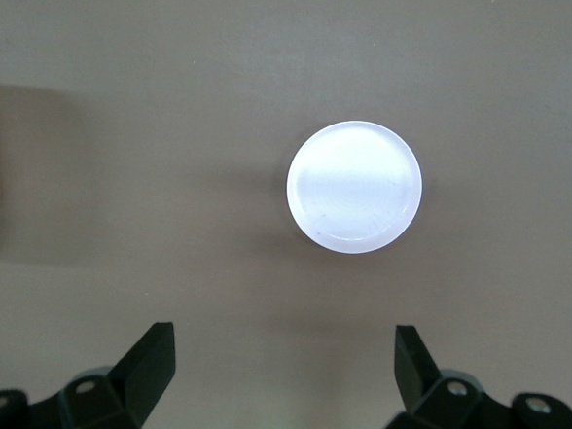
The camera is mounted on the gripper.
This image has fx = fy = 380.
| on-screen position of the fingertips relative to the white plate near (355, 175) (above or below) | Below |
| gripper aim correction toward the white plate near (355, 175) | Right: 0.072m / up: 0.047m |
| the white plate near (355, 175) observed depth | 0.525m |
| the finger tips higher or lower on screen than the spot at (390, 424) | Higher |
